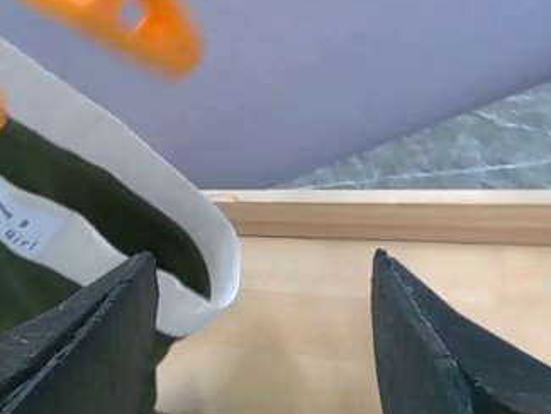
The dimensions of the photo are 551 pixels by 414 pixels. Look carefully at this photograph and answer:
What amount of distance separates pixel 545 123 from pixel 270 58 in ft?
0.883

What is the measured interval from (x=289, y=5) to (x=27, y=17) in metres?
0.227

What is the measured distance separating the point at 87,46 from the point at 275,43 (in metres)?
0.170

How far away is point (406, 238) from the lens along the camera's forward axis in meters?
0.567

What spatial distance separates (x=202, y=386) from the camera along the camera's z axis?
20.89 inches

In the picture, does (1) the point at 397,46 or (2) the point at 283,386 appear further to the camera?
(1) the point at 397,46

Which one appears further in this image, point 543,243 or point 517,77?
point 517,77

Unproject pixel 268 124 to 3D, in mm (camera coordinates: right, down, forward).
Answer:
(-7, -83, 673)

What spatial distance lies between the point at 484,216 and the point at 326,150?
0.734 ft

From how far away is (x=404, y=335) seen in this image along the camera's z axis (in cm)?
10.6

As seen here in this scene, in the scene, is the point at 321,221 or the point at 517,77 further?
the point at 517,77

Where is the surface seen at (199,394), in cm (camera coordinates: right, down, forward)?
(-6.0, 14.6, 52.6)

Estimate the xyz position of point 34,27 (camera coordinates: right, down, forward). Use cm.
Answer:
(-20.8, -15.4, 57.1)

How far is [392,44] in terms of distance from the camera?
642 mm

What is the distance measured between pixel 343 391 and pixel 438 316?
1.314ft

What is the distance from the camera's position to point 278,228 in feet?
2.015

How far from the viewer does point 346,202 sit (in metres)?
0.563

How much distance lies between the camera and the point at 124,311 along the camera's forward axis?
121 mm

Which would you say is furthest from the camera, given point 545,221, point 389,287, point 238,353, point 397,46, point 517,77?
point 517,77

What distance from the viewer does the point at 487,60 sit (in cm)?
67.5

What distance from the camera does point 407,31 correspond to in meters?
0.637

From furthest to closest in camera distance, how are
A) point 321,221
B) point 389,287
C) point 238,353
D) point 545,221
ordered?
point 321,221, point 238,353, point 545,221, point 389,287

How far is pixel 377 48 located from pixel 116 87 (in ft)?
0.826
